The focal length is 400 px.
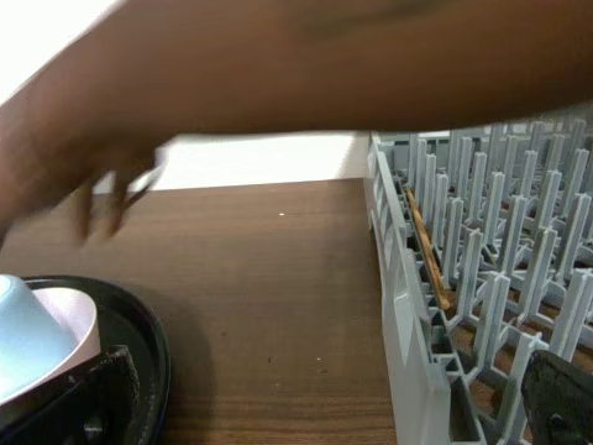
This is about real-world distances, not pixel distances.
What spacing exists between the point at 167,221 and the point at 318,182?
232mm

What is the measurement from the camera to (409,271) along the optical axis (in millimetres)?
234

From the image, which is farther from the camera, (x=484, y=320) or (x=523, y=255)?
(x=523, y=255)

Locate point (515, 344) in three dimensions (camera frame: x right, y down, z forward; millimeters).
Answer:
(164, 91, 287)

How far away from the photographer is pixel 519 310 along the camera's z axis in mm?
316

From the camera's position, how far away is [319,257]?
45.2cm

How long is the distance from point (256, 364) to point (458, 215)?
21.2cm

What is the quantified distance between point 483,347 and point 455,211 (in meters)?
0.12

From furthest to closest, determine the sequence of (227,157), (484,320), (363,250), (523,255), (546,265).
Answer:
(227,157)
(363,250)
(523,255)
(546,265)
(484,320)

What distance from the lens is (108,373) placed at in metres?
0.09

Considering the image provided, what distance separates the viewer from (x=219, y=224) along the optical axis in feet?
1.78

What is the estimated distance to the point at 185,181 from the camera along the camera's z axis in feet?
2.15

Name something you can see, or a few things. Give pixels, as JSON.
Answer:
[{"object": "chopstick", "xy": [428, 252]}]

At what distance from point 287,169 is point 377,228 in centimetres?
27.9

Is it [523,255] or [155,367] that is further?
[523,255]

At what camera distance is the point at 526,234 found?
1.354 feet

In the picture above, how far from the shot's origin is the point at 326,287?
0.40 m

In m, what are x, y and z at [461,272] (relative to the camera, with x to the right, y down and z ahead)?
(0.136, 0.041, 0.320)
